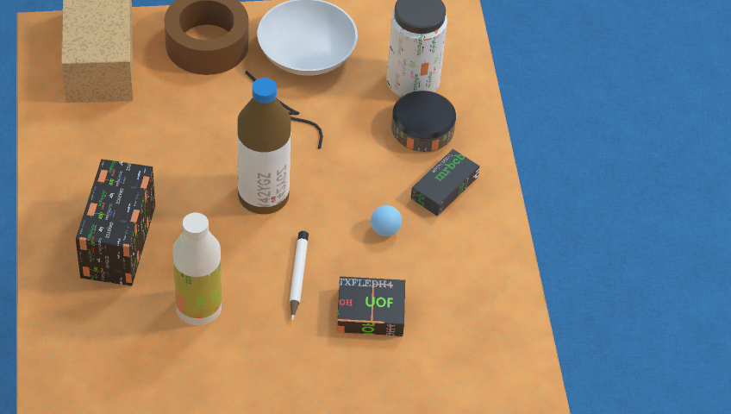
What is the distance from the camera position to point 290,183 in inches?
94.25

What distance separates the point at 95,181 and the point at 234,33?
0.337m

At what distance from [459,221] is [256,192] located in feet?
0.874

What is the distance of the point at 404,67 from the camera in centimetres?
244.4

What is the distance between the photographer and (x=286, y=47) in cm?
254.0

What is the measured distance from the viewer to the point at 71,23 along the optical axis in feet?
8.028

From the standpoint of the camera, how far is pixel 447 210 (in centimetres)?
237.8

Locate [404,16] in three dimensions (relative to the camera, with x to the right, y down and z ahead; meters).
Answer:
(0.051, -0.248, 2.392)

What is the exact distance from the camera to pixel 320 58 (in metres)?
2.530

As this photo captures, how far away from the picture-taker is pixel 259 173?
7.532 feet

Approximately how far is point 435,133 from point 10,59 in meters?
1.595

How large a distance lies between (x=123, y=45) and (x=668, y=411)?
4.483 feet

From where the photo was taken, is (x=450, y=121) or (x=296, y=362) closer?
(x=296, y=362)

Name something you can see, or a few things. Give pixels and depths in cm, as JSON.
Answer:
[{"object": "can", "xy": [423, 121], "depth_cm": 242.6}]

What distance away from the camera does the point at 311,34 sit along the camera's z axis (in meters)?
2.558

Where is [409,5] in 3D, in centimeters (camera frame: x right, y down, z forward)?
(5.8, -26.4, 240.6)

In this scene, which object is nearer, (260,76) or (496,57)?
(260,76)
